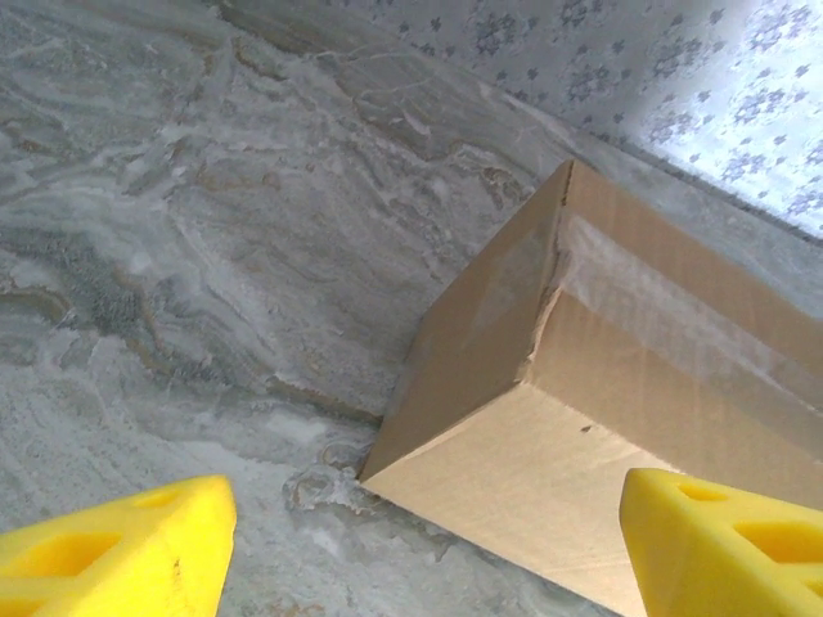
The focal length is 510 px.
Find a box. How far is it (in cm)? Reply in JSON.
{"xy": [598, 346], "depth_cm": 18.3}
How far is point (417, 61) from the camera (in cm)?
49.5
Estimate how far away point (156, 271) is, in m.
0.302
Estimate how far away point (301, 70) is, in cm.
42.6
